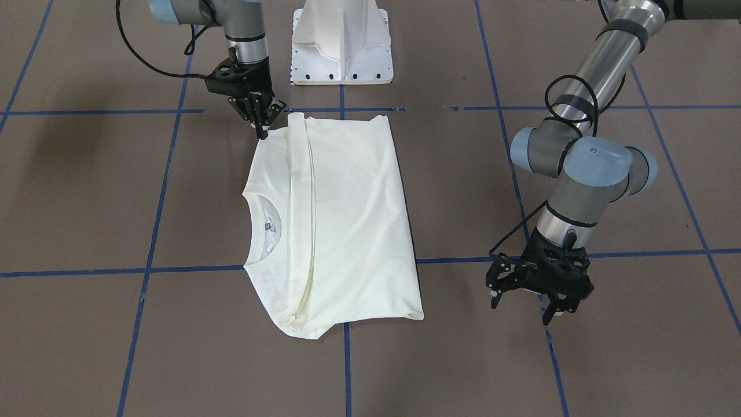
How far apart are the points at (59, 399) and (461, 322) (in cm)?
74.5
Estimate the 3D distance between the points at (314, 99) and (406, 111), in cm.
23.6
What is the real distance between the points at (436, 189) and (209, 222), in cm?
50.4
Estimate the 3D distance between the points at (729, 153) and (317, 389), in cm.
113.5
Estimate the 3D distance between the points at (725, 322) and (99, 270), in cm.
127.4
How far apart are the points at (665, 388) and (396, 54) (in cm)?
95.1
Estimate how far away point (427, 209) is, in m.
0.891
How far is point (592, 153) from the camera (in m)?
0.526
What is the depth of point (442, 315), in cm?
79.8
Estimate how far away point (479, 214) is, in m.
0.892
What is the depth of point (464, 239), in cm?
87.2
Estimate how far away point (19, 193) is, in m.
0.864
